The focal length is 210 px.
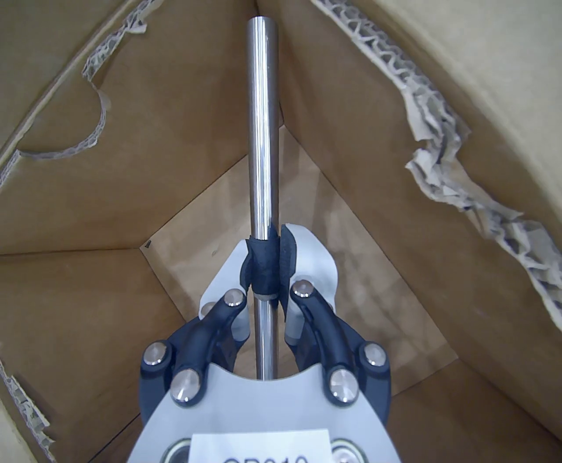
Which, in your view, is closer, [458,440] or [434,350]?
[458,440]

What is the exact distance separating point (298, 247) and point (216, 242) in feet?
0.503

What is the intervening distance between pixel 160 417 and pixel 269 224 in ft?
0.299

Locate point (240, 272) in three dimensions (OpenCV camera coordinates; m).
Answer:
(-0.015, 0.018, 0.109)

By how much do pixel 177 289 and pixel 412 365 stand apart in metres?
0.263

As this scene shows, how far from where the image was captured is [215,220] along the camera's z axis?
0.793 feet

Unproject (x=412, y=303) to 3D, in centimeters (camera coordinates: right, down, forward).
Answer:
(13.9, 6.5, 20.4)

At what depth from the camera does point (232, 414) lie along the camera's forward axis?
6.1cm

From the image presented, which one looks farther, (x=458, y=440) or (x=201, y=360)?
(x=458, y=440)

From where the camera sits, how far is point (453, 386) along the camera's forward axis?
0.577 ft

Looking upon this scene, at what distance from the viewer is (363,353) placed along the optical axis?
7.0 cm

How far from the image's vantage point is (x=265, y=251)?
0.415 ft

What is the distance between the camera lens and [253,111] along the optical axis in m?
0.106

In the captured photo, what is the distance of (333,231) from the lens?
21.6cm

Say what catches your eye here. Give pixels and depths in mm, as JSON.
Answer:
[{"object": "rod", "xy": [261, 109], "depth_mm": 104}]

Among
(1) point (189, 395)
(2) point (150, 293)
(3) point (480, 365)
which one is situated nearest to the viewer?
(1) point (189, 395)

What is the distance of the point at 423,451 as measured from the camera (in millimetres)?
144

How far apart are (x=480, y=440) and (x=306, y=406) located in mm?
174
